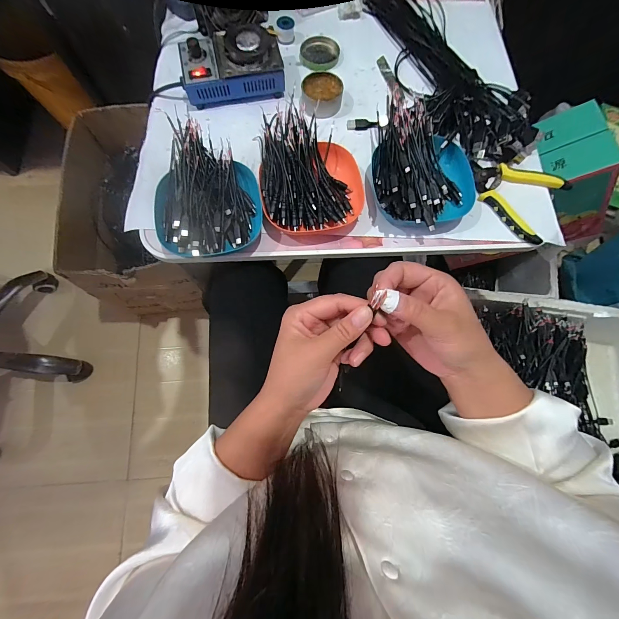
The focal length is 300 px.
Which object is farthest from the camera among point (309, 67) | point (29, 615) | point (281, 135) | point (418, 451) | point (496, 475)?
point (29, 615)

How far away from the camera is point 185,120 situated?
0.41 metres

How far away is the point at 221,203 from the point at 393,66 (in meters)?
0.39

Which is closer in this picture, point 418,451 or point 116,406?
point 418,451

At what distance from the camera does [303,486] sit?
251 mm

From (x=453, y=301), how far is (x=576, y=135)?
595 millimetres

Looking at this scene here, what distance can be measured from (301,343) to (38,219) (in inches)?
53.99

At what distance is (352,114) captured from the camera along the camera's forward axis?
481 millimetres

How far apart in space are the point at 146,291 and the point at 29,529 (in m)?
0.70

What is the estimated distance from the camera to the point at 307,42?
1.643 feet

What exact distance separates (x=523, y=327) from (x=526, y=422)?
396mm

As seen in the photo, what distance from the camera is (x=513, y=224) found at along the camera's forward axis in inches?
16.62

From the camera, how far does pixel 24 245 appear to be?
1083mm

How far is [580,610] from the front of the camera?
0.16 metres

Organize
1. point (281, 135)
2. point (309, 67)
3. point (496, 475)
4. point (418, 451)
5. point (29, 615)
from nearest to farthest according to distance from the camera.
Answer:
point (496, 475), point (418, 451), point (281, 135), point (309, 67), point (29, 615)

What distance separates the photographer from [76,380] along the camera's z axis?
85.7cm

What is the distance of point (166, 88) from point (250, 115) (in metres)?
0.14

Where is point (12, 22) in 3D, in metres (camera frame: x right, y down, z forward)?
(-0.733, -0.709, 0.743)

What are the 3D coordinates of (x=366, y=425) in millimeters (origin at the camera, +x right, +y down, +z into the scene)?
(63, 128, 332)

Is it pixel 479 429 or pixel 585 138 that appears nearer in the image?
pixel 479 429

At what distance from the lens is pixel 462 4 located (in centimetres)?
53.4

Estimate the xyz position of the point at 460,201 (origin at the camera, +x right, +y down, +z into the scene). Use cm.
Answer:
(21.3, -15.3, 42.4)

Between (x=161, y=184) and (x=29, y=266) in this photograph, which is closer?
(x=161, y=184)
